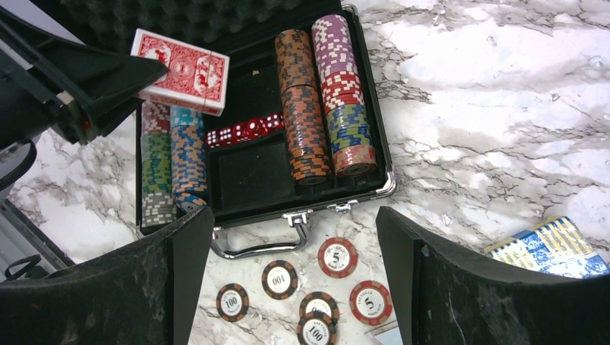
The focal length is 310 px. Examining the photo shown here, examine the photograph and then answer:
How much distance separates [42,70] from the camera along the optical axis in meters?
0.227

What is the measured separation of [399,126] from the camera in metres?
0.318

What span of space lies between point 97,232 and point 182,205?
180 mm

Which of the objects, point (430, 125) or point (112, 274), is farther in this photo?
point (430, 125)

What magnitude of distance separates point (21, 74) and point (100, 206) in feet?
0.862

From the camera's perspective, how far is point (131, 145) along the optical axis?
439 mm

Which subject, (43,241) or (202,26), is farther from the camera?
(43,241)

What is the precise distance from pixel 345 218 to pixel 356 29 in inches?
7.59

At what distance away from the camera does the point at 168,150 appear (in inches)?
14.50

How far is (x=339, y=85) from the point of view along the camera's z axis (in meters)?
0.297

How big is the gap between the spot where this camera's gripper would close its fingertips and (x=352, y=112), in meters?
0.166

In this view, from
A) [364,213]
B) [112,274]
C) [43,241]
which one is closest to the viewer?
[112,274]

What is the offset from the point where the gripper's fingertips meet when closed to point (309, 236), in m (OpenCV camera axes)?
(0.008, 0.046, 0.177)

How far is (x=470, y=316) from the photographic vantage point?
65 mm

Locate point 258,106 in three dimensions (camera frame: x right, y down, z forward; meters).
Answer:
(-0.057, -0.081, 0.372)

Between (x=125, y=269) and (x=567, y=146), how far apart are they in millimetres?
333

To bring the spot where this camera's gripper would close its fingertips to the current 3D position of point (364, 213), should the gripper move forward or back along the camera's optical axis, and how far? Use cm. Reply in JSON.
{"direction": "forward", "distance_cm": 16.3}

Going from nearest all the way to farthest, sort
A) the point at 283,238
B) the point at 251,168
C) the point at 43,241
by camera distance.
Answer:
the point at 283,238, the point at 251,168, the point at 43,241

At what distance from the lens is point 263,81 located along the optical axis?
1.235ft

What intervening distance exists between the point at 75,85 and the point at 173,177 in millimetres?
135

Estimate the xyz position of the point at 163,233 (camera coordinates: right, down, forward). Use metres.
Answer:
(-0.049, 0.021, 0.107)

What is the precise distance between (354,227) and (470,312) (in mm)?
249

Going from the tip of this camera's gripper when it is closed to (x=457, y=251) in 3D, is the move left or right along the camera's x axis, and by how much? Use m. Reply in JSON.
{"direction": "right", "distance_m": 0.048}

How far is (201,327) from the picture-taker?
13.69 inches

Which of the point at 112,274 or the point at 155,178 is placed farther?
the point at 155,178

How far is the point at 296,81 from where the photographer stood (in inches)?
12.42

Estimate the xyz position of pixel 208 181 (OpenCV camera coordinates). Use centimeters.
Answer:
(-11.1, 0.8, 35.2)
